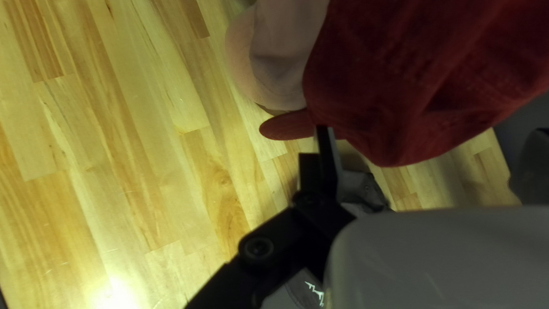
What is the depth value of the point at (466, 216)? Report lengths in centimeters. 7.5cm.
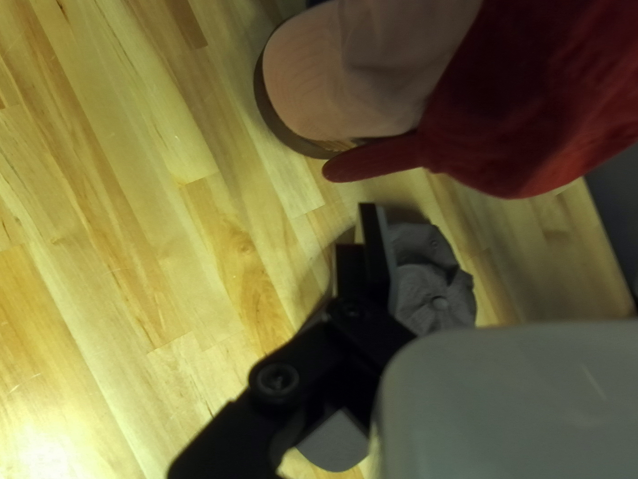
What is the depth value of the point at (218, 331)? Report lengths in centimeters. 45.1cm.
